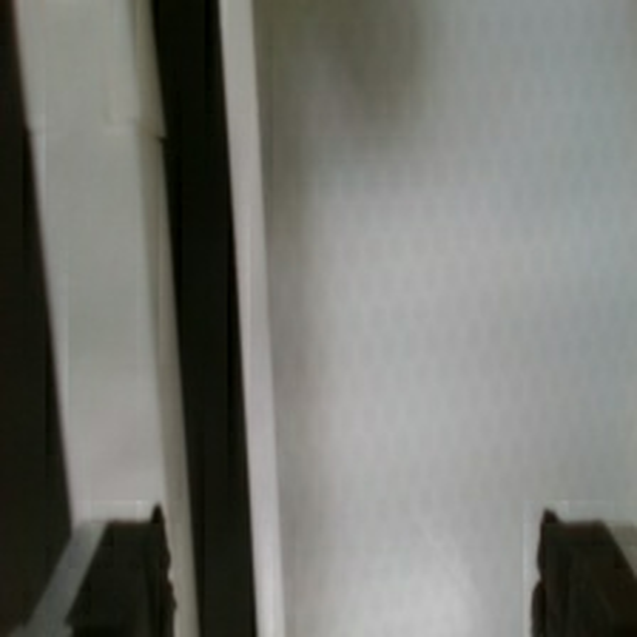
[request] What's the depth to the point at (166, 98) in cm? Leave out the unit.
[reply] 12.3
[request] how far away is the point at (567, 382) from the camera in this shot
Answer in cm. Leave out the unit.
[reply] 14.8
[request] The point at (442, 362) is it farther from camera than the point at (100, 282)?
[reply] Yes.
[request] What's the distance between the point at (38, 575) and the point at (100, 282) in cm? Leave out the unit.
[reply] 6.2
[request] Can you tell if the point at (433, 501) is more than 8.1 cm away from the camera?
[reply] Yes.
